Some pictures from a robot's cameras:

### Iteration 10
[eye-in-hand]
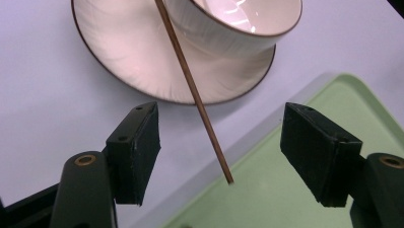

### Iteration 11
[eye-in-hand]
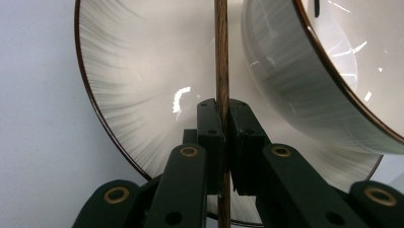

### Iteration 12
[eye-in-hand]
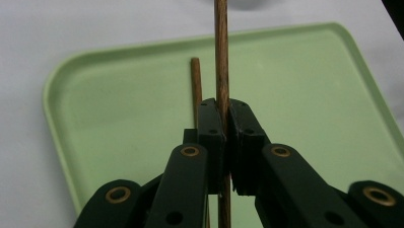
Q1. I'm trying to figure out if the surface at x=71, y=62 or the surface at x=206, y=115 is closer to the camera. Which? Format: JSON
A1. {"result": "surface at x=206, y=115"}

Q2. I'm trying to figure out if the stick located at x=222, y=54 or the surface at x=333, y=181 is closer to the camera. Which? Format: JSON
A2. {"result": "stick located at x=222, y=54"}

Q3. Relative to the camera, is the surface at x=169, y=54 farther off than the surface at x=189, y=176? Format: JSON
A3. {"result": true}

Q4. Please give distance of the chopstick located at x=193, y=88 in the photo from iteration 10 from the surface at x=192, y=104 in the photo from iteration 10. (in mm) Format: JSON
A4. {"result_mm": 12}

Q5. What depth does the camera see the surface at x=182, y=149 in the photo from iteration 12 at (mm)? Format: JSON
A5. {"result_mm": 73}

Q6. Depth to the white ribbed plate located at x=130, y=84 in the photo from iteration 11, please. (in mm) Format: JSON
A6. {"result_mm": 106}

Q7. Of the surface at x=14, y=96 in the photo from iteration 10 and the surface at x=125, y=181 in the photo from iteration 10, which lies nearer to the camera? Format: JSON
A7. {"result": "surface at x=125, y=181 in the photo from iteration 10"}

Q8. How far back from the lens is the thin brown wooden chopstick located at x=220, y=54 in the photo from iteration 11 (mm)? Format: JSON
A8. {"result_mm": 95}

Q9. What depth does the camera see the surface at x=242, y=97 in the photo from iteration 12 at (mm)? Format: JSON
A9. {"result_mm": 205}

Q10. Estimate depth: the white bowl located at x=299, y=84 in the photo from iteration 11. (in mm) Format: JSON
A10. {"result_mm": 74}

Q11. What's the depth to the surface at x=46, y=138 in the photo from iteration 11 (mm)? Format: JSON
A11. {"result_mm": 102}

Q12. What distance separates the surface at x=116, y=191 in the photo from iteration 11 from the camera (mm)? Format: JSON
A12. {"result_mm": 59}

